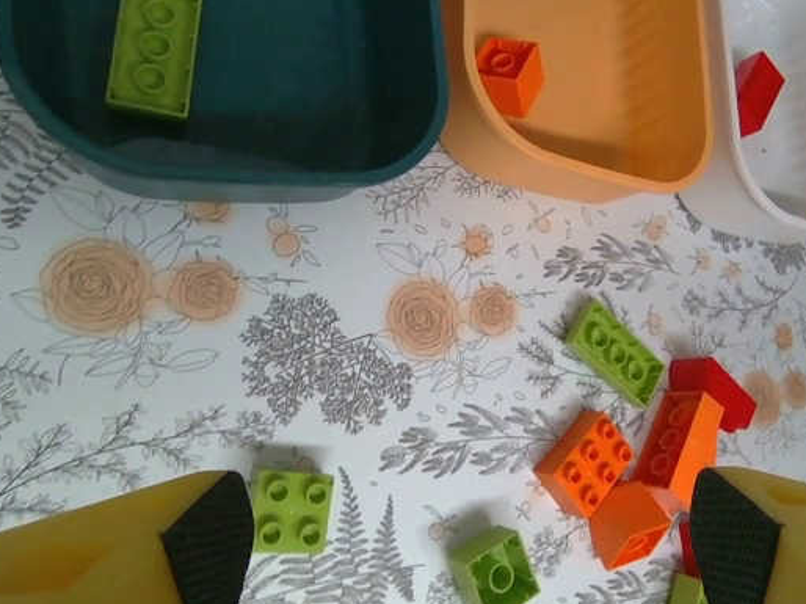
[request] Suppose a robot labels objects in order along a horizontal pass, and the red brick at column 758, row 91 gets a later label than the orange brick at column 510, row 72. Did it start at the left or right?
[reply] left
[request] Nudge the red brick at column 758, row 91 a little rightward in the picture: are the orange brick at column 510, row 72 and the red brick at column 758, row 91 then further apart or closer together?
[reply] further apart
